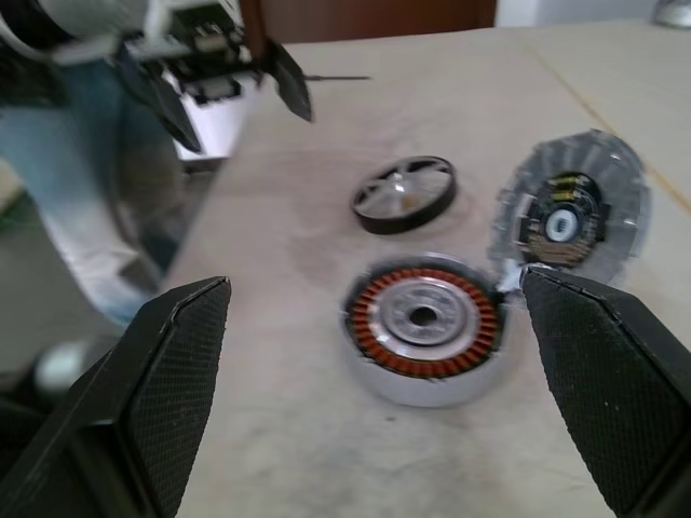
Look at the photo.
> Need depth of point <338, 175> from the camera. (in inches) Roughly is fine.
The camera is 16 inches from point <338, 175>.
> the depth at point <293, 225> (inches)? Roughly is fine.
Depth: 14 inches.
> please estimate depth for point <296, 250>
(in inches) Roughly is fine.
The depth is 13 inches.
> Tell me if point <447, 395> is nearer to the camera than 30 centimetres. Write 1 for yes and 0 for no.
1
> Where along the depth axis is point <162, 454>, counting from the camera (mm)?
65 millimetres from the camera.
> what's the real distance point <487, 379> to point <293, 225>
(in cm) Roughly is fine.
Looks like 21 centimetres.
